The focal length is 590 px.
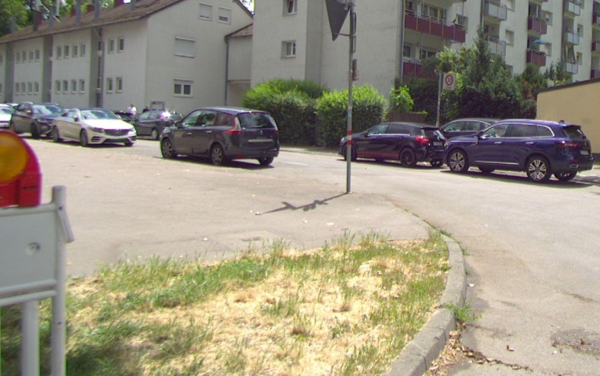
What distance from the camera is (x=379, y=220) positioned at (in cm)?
862

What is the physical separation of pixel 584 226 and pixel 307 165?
10.1m

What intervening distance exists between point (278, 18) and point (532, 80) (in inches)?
705

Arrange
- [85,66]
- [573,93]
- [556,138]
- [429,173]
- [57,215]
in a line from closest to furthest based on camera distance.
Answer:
[57,215]
[556,138]
[429,173]
[573,93]
[85,66]

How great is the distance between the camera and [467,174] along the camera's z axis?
54.4 feet

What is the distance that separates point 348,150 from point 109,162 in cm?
857

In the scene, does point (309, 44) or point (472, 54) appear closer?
point (472, 54)

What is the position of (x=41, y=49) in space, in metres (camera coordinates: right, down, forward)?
(-22.17, -11.72, 55.07)

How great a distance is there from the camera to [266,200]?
1010cm

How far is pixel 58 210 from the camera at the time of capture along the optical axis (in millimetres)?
8685

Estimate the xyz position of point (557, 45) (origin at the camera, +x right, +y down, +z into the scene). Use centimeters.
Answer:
(2369, -1246, 5116)

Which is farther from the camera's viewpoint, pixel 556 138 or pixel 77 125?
pixel 77 125

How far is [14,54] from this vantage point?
59950 mm

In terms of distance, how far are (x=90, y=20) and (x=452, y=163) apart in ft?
130

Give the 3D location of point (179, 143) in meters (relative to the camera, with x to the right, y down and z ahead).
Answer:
(-3.51, -1.31, 18.41)

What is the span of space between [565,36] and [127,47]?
37.8 metres

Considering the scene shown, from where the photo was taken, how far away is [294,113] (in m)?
29.1

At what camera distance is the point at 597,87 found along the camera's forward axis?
2322 cm

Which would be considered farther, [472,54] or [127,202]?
[472,54]

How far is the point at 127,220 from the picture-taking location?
8.06 metres

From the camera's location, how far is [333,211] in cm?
920

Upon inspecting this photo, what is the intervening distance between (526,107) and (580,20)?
33911 millimetres

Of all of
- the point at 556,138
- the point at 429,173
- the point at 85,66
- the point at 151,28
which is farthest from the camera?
the point at 85,66
